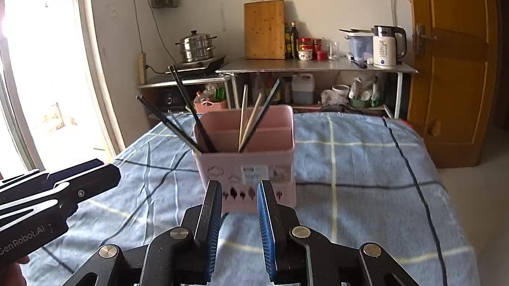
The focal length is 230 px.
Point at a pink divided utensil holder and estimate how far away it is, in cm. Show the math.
Location: (267, 158)
Endpoints: (196, 163), (293, 157)
Size in pixels = √((293 - 196)² + (163 - 157)²) = 97 px
Actual size ≈ 13.8 cm
Depth = focal length · actual size / size in pixels = 230 · 13.8 / 97 = 32.7 cm
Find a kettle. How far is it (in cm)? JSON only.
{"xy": [387, 53], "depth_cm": 102.0}
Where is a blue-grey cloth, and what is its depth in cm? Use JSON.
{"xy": [366, 176], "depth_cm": 37.5}
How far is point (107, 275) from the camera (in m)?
0.054
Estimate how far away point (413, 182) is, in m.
0.327
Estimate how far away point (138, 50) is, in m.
1.561
